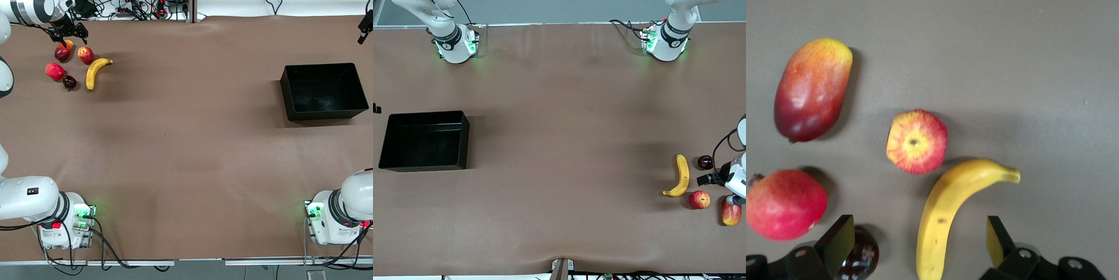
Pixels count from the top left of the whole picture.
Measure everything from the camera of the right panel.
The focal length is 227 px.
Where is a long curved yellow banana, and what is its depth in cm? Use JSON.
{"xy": [950, 213], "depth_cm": 26.8}
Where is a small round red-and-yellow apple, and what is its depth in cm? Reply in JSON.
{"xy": [917, 142], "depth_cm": 23.0}
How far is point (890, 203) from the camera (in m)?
0.301
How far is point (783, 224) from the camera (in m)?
0.234
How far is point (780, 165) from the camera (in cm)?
29.0
